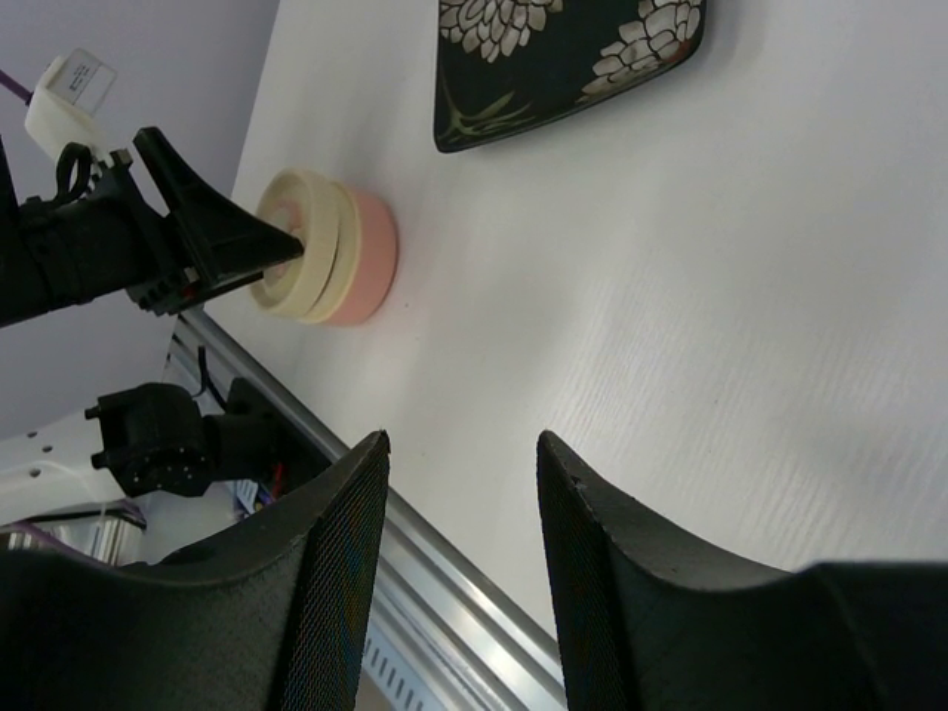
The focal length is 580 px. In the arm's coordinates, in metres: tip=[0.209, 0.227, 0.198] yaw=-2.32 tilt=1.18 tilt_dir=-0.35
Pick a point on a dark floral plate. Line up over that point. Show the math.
Dark floral plate: pixel (522, 62)
Where the gripper would land: (718, 443)
Error right in the image ≈ -0.106 m
Error up in the image ≈ 0.247 m
Image right, in the arm's axes = (cos(yaw), sin(yaw)) = (cos(-2.32), sin(-2.32)) = (-0.681, -0.732)
Image up, in the arm's axes = (-sin(yaw), cos(yaw)) = (0.732, -0.681)
Move = error right × image right + error up × image up = -0.106 × (-0.681, -0.732) + 0.247 × (0.732, -0.681) = (0.253, -0.091) m
Goal = tip + move = (0.209, 0.227) + (0.253, -0.091) = (0.462, 0.136) m
Distance to move = √(0.253² + (-0.091)²) = 0.269 m
Lined up before moving (within 0.02 m)? 0.269 ≥ 0.02, so no
